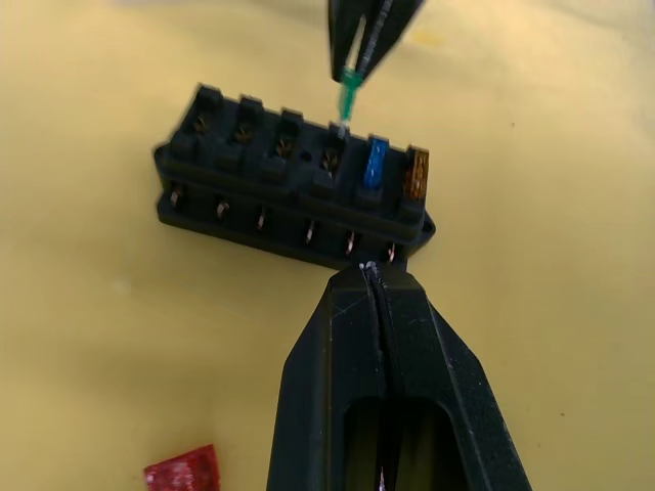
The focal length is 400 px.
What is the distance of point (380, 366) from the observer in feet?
0.200

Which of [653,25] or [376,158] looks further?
[653,25]

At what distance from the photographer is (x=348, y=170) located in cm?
14.2

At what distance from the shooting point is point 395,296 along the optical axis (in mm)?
73

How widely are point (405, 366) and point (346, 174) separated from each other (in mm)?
92

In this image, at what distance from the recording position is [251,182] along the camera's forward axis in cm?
13.2

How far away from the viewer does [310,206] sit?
13.5cm

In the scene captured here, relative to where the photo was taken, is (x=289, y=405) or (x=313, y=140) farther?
(x=313, y=140)

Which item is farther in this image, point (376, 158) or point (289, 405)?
point (376, 158)

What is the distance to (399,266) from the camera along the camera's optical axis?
15.0cm

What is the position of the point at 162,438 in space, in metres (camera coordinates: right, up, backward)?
(-0.048, -0.056, -0.114)

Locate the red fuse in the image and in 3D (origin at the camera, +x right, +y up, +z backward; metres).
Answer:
[182,474], at (-0.040, -0.062, -0.108)

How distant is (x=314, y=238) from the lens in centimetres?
14.5

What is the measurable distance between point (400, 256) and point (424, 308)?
79 mm

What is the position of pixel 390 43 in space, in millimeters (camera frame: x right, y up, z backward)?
(19, 62, -121)

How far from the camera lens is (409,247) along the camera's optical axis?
5.78 inches

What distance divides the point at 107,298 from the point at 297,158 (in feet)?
0.257

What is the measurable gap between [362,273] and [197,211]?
8.1 centimetres
